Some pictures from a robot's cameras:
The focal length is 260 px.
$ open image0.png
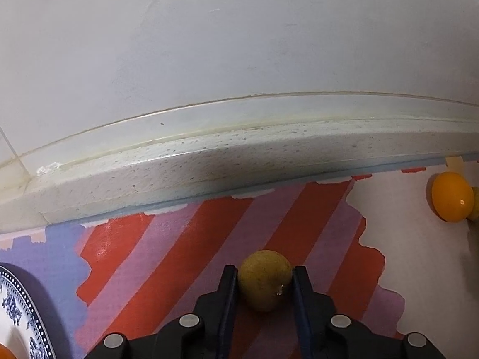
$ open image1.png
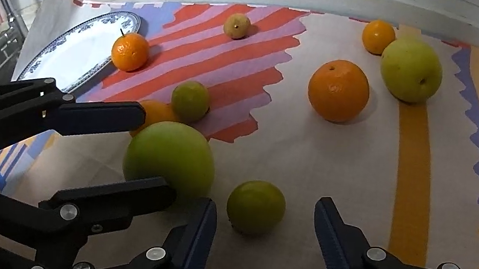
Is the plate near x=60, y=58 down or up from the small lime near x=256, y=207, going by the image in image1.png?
up
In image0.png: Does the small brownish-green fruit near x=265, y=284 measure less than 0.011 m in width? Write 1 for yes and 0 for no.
0
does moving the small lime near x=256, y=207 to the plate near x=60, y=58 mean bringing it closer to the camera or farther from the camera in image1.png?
farther
